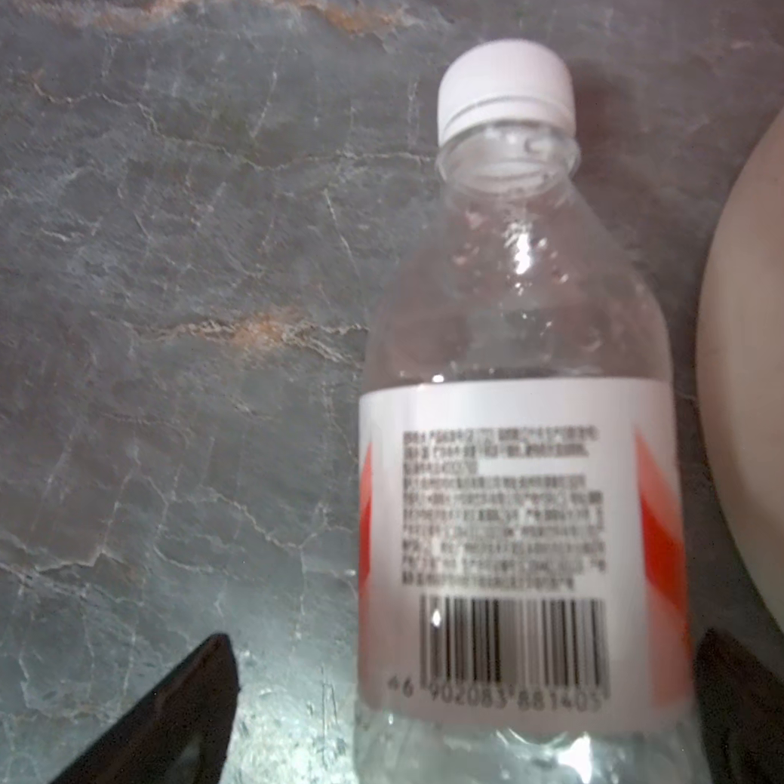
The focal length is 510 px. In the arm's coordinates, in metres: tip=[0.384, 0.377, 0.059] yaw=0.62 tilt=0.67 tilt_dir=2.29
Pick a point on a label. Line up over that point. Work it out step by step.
Label: at (514, 483)
Spot straight below the gripper: (452, 665)
Error right in the picture ≈ 0.012 m
Error up in the picture ≈ 0.031 m
Picture right, in the arm's axes = (cos(yaw), sin(yaw)) = (cos(0.62), sin(0.62)) = (0.814, 0.581)
Picture up, in the arm's axes = (-sin(yaw), cos(yaw)) = (-0.581, 0.814)
Move = error right × picture right + error up × picture up = 0.012 × (0.814, 0.581) + 0.031 × (-0.581, 0.814) = (-0.008, 0.032) m
Goal = tip + move = (0.384, 0.377) + (-0.008, 0.032) = (0.376, 0.409) m
Distance to move = √((-0.008)² + 0.032²) = 0.033 m
Lined up to begin with (within 0.02 m)? 0.033 ≥ 0.02, so no
